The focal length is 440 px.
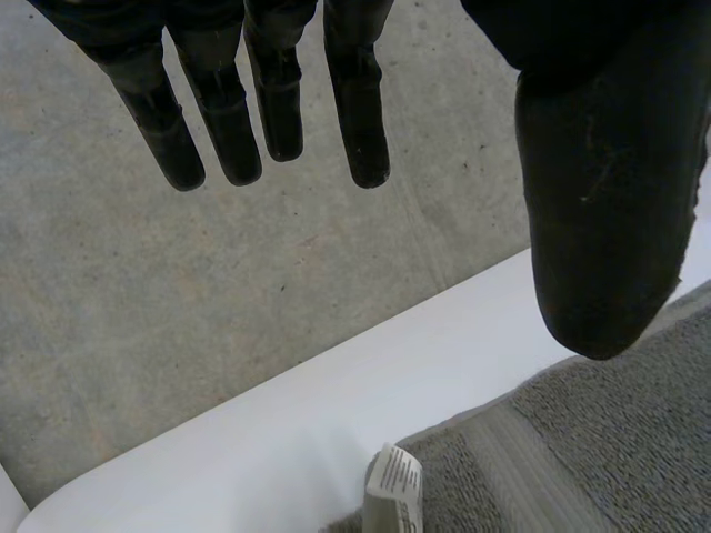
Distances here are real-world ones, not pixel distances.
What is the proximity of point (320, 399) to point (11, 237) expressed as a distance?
380mm

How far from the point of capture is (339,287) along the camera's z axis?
58.4 cm

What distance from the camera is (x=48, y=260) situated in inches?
19.03

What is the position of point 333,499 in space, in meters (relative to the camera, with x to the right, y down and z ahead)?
(-0.015, 0.155, 0.293)

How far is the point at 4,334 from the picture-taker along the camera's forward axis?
1.562 feet

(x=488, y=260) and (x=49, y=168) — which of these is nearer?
(x=49, y=168)

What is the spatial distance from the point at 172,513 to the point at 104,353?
23.5 centimetres

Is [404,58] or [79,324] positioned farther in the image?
[404,58]

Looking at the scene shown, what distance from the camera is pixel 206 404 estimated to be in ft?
1.78

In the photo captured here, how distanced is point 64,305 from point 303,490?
362mm

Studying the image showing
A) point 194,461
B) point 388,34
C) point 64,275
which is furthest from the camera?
point 388,34

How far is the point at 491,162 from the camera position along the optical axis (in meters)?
0.64

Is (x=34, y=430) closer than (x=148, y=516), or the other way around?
(x=148, y=516)

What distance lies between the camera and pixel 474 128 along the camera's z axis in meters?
0.63

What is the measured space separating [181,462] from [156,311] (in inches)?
7.07

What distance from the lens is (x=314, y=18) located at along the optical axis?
55.4cm

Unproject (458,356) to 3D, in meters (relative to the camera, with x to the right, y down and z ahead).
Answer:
(0.098, 0.084, 0.420)

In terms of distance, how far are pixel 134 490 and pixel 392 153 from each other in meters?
0.49

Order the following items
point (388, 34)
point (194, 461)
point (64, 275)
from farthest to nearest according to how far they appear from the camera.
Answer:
point (388, 34) > point (64, 275) > point (194, 461)

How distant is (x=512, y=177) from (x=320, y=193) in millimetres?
296

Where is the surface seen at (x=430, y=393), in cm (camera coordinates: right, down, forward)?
(6.3, 10.6, 37.5)

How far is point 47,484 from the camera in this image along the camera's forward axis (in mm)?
496

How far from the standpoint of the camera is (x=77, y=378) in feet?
1.64
